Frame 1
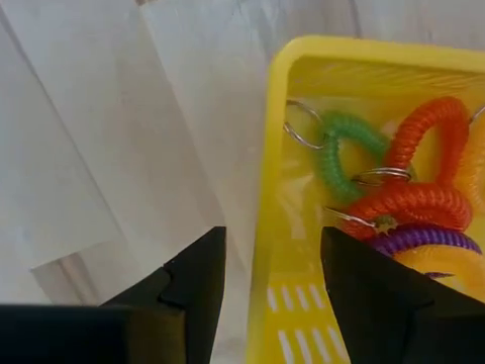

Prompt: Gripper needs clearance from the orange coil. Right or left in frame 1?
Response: left

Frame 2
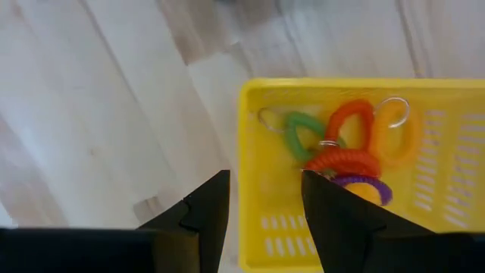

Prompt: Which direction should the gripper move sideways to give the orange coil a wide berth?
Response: left

